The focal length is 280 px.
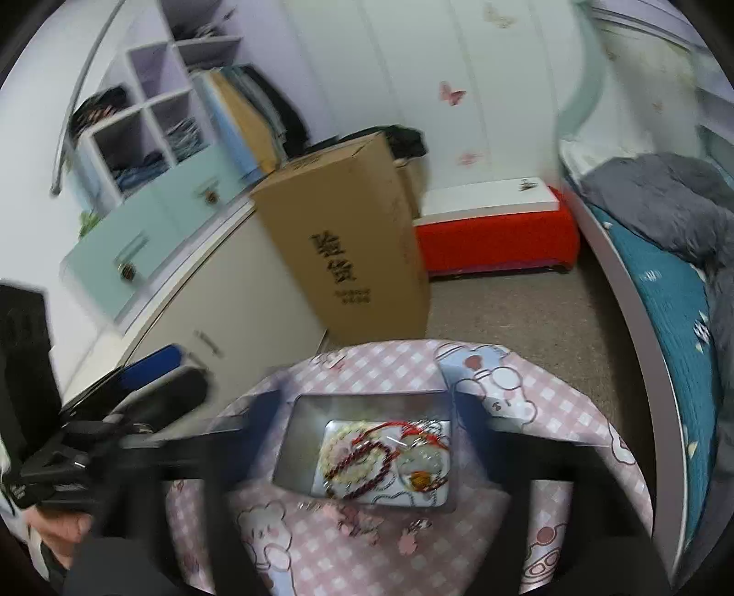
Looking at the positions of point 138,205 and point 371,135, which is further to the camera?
point 371,135

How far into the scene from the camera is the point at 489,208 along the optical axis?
3.594 ft

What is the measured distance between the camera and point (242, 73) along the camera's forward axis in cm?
86.5

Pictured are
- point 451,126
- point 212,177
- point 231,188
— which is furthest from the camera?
point 451,126

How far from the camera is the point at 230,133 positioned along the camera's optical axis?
2.805 ft

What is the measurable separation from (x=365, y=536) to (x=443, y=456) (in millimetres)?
104

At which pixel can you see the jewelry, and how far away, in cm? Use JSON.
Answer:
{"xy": [388, 457], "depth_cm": 23.6}

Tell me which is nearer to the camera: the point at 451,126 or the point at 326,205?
the point at 326,205

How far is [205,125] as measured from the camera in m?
0.819

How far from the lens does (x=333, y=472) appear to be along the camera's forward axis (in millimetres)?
241

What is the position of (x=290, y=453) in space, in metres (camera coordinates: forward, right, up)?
(0.220, -0.068, -0.138)

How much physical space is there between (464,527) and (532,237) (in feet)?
3.933

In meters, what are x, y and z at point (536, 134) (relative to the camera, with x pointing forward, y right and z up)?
(1.014, 0.825, 0.796)

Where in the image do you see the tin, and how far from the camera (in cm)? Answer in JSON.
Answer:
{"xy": [303, 440], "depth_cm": 24.1}

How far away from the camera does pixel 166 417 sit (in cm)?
8.5

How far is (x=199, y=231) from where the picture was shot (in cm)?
83.8

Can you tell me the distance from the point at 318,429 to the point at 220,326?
0.668 meters

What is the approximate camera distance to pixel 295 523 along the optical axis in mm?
211

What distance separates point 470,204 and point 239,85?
1151mm
